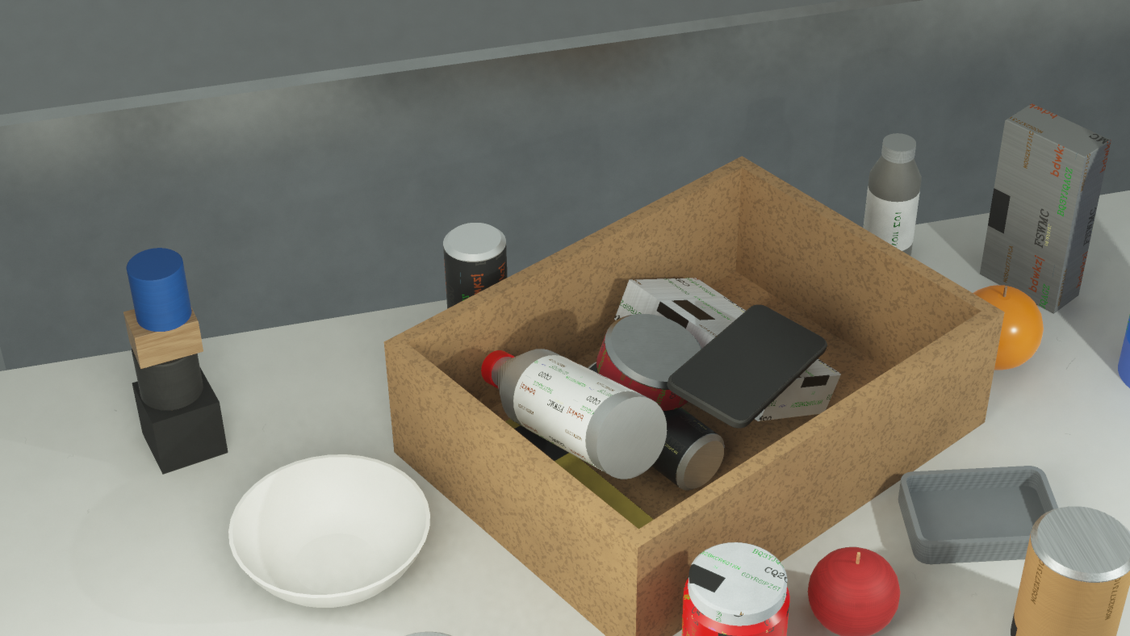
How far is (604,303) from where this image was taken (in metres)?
1.612

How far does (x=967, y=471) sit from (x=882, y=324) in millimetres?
167

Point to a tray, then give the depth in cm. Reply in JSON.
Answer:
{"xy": [973, 512], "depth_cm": 147.3}

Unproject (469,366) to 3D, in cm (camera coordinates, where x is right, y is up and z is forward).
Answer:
(-7.9, -4.0, 153.0)

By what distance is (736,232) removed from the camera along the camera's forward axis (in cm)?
169.4

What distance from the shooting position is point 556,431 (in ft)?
4.627

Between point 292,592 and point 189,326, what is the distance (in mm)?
243

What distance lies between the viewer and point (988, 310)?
148.8 cm

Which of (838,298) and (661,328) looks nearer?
(661,328)

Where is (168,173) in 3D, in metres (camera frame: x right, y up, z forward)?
(-0.376, 0.137, 1.745)

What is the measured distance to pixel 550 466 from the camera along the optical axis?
1350mm

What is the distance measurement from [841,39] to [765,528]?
2.087 feet

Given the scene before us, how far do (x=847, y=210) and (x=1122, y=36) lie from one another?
336 millimetres

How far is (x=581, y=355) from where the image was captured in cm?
162.7

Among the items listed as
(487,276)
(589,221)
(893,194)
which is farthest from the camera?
(589,221)

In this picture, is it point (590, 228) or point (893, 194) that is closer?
point (893, 194)

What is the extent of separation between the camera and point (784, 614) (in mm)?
1286

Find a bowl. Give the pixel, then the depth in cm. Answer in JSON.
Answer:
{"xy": [329, 529], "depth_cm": 146.3}

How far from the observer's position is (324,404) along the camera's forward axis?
5.208ft
